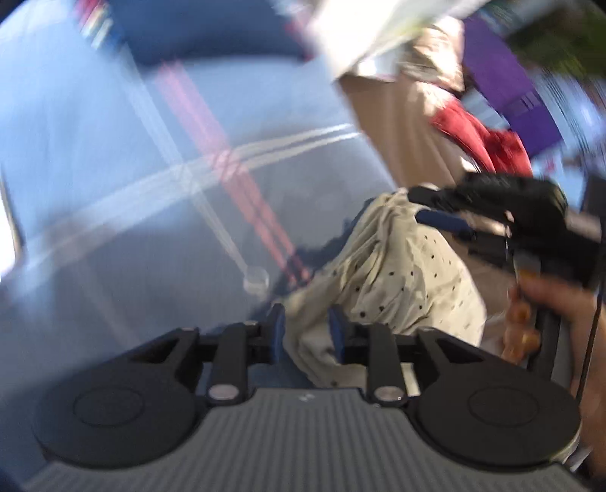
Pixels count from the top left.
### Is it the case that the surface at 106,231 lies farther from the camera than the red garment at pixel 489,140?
No

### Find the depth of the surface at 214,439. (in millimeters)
I'd estimate 44 mm.

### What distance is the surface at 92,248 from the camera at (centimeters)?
The surface at 92,248 sits about 13 cm away.

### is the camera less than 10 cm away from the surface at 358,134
No

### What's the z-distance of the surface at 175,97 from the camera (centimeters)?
19 cm from the camera.

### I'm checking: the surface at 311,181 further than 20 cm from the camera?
Yes

